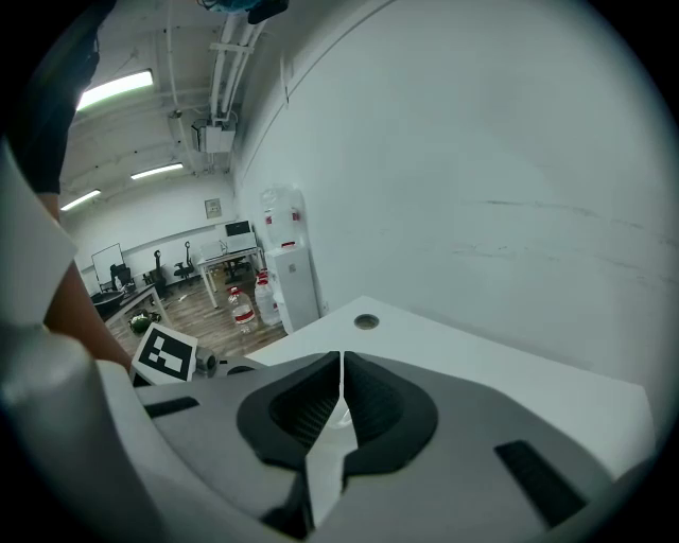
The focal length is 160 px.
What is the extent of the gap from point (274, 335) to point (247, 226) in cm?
209.7

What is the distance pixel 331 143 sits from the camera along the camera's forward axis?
2.354 feet

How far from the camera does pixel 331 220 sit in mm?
922

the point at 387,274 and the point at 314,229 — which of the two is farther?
the point at 314,229

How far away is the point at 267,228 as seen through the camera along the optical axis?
1135 millimetres

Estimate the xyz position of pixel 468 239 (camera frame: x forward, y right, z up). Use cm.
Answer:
(41.6, 39.5, 10.8)

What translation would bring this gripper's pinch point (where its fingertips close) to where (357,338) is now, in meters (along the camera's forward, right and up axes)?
(0.262, 0.044, -0.104)

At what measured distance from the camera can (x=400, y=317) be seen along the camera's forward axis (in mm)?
420

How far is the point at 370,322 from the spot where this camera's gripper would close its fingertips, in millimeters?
334

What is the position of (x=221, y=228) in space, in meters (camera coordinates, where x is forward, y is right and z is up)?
(4.142, -3.704, 1.395)

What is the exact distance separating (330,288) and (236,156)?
393.4 centimetres

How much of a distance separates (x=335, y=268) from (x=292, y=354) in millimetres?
741

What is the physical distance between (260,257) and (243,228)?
0.683 meters

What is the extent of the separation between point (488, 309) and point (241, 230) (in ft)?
10.707

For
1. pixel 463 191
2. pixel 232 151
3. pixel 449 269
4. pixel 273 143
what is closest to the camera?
pixel 463 191

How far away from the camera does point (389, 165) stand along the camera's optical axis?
53.9 cm

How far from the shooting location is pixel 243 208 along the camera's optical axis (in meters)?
3.219

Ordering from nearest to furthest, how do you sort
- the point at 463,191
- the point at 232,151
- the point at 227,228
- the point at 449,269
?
the point at 463,191 → the point at 449,269 → the point at 227,228 → the point at 232,151

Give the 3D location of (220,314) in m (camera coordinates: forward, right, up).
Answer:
(2.058, -1.853, -0.621)

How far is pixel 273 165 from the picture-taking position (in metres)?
1.363

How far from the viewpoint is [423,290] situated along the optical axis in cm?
59.7

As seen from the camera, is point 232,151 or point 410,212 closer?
point 410,212

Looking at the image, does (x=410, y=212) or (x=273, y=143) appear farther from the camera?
(x=273, y=143)

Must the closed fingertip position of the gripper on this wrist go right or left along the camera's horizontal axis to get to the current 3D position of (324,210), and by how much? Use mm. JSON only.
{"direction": "left", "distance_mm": 102}

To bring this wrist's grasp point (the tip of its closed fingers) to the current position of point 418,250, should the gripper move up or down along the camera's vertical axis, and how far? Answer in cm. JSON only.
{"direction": "up", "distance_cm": 14.0}

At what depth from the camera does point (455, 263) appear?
470mm

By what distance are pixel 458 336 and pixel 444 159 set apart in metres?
0.516
